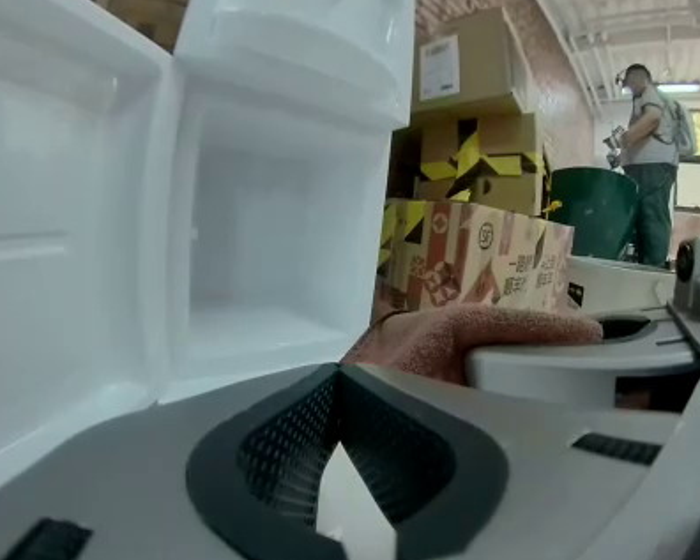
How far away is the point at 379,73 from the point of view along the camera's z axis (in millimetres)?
254

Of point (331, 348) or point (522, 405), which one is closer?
point (522, 405)

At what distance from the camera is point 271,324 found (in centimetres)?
41.6

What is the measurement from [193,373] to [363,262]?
26.7 centimetres

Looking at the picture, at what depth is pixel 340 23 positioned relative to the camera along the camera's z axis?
0.816ft

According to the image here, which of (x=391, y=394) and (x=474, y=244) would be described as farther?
(x=474, y=244)

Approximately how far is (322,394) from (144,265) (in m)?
0.214

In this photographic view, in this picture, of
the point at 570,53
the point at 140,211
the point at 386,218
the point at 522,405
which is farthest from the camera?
the point at 570,53

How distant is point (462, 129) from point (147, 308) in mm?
694

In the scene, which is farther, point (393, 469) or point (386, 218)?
point (386, 218)

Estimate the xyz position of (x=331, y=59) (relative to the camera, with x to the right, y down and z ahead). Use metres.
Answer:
(-0.019, -0.231, 0.222)

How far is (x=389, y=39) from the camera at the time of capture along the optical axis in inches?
11.00

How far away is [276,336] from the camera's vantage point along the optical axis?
0.384 meters

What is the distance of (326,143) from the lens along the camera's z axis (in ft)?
1.128

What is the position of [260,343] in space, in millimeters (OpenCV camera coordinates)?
(-121, 89, 358)

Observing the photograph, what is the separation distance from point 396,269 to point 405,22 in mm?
460

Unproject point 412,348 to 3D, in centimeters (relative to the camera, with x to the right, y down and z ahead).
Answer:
(3.2, 3.6, 13.9)

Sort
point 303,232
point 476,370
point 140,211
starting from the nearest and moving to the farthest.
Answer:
point 476,370
point 140,211
point 303,232

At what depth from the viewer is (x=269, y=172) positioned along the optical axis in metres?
0.431

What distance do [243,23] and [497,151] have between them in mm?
565

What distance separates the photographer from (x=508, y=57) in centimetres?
37.2

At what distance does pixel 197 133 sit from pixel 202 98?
0.038 m

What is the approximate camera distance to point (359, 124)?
0.319 meters
